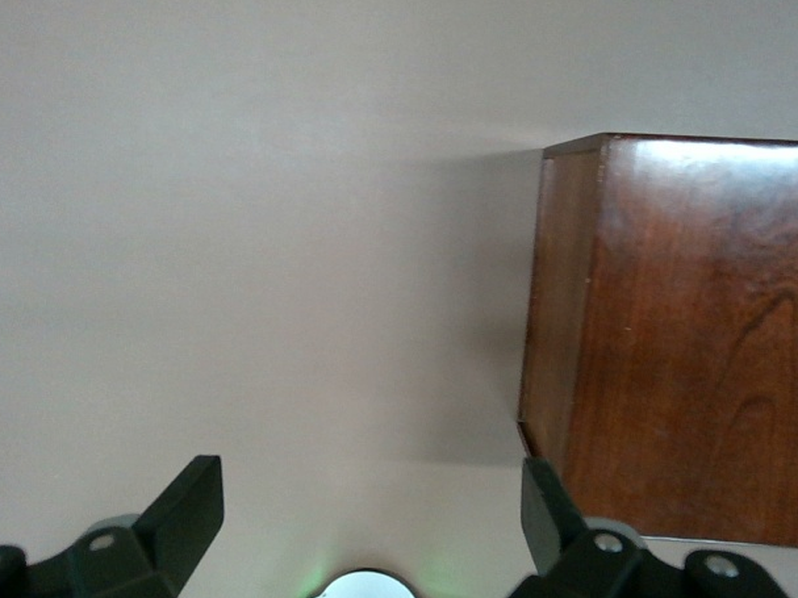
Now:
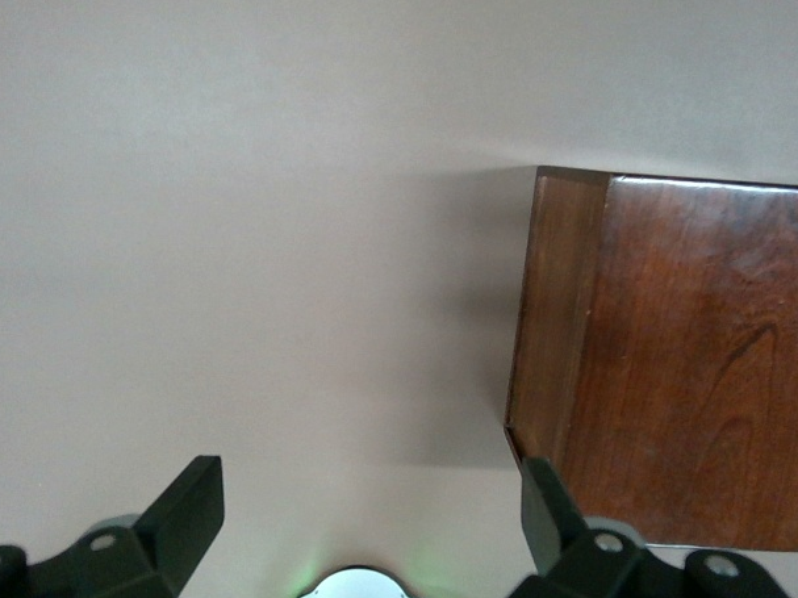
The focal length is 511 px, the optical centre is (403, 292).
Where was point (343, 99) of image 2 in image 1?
[347, 87]
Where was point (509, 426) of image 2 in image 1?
[521, 420]
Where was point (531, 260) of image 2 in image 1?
[539, 245]
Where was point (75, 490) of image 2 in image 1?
[89, 482]
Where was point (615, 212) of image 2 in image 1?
[612, 173]
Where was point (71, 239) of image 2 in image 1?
[88, 231]
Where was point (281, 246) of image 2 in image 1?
[288, 235]
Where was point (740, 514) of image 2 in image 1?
[767, 505]
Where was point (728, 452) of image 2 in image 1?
[749, 435]
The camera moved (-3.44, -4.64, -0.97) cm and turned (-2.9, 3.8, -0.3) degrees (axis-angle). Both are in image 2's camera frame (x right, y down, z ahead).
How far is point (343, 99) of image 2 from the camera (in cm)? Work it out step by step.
Match in image 1: (347, 87)
Lens distortion: small
With the camera's turn undone = (347, 87) rotated by (2.9, -3.8, 0.3) degrees = (312, 54)
Parallax in y = 54 - 99 = -45 px
Pixels from centre = 54 - 292 = -238 px
Depth = (focal length × move down - pixels from centre × move ahead) / parallax = (511 × (-4.64) - (-238) × (-0.97)) / (-45) = (-2371.04 - 230.86) / (-45) = -2601.9 / (-45) = 57.8 cm
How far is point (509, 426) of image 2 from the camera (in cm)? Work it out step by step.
Match in image 1: (521, 420)
Lens distortion: small
With the camera's turn undone = (521, 420) rotated by (2.9, -3.8, 0.3) degrees = (484, 392)
Parallax in y = 392 - 426 = -34 px
Pixels from centre = 392 - 292 = 100 px
Depth = (focal length × move down - pixels from centre × move ahead) / parallax = (511 × (-4.64) - 100 × (-0.97)) / (-34) = (-2371.04 - (-97)) / (-34) = -2274.04 / (-34) = 66.9 cm
